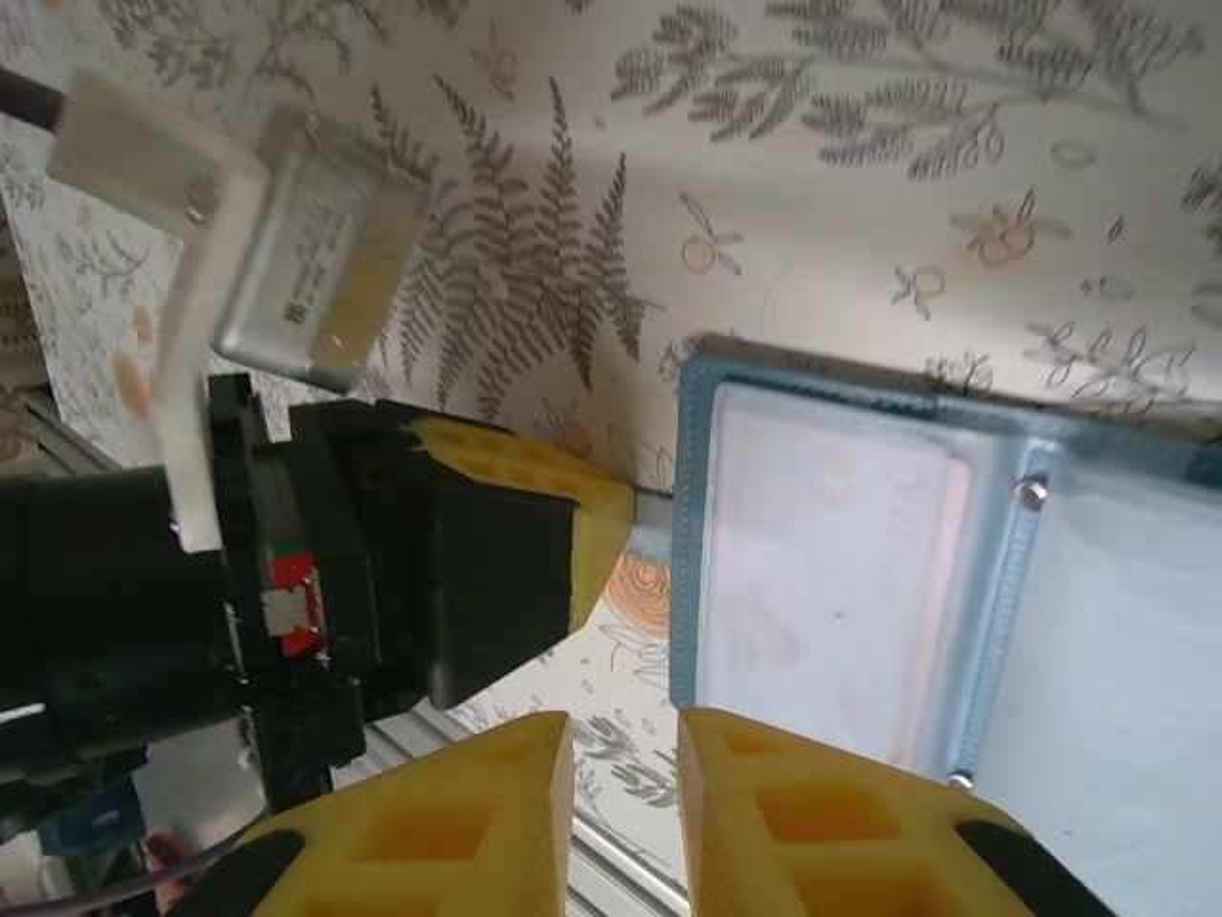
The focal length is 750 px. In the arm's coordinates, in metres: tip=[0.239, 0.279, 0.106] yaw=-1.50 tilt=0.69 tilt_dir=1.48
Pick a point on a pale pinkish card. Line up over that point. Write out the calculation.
Pale pinkish card: at (821, 554)
Where the gripper would land: (876, 522)
Gap right in the picture: about -0.012 m
Gap up in the picture: about -0.011 m
Picture right, in the arm's axes = (cos(yaw), sin(yaw)) = (cos(-1.50), sin(-1.50)) = (0.071, -0.997)
Picture up, in the arm's axes = (-sin(yaw), cos(yaw)) = (0.997, 0.071)
Move = gap right * picture right + gap up * picture up = -0.012 * (0.071, -0.997) + (-0.011) * (0.997, 0.071) = (-0.012, 0.011) m
Goal = tip + move = (0.239, 0.279) + (-0.012, 0.011) = (0.227, 0.290) m
Length of the move = sqrt((-0.012)^2 + 0.011^2) = 0.016 m
Lined up before moving (within 0.02 m)? 0.016 < 0.02, so yes
